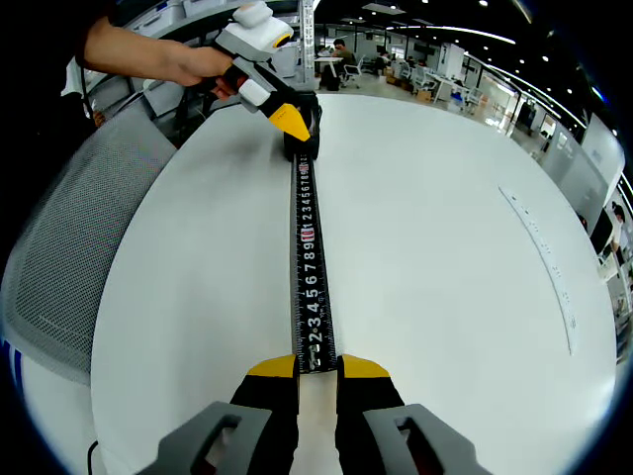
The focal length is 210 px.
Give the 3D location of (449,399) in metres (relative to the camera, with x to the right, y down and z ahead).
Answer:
(0.095, 0.107, 0.102)

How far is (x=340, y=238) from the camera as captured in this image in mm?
179

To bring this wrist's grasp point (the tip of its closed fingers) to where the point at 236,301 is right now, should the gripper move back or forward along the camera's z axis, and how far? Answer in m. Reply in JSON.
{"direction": "forward", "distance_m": 0.023}

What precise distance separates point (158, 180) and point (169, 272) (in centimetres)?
20.4

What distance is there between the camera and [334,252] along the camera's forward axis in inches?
6.75

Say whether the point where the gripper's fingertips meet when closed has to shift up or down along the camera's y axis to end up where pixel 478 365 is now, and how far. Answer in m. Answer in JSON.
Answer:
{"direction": "down", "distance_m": 0.028}

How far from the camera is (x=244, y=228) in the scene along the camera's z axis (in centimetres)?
18.7

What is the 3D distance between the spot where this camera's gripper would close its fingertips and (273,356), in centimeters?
3.5

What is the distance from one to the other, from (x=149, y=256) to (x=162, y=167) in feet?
0.757

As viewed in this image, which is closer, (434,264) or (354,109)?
(434,264)

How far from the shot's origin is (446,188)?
0.740 ft

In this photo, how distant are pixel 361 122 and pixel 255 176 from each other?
0.244 m

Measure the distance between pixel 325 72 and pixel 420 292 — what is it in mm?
4210

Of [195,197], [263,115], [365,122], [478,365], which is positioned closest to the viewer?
[478,365]

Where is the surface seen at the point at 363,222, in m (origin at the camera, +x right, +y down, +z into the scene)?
(0.042, -0.029, 0.190)

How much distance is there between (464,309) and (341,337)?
4.23 inches

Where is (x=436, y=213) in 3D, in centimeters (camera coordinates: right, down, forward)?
(12.8, -4.3, 19.9)

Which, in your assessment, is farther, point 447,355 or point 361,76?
point 361,76

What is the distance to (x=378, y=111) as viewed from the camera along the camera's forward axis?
0.389 meters

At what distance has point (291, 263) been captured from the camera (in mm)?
157

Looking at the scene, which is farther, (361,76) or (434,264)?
(361,76)

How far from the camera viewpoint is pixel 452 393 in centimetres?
10.5

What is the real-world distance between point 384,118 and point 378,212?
0.997ft

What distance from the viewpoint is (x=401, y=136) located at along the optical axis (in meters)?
0.305

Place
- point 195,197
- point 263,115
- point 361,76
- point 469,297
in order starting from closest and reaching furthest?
point 469,297, point 195,197, point 263,115, point 361,76

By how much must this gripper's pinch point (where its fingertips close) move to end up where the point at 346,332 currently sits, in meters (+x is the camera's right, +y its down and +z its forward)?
(0.015, -0.008, 0.011)

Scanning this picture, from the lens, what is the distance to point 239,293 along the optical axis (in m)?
0.152
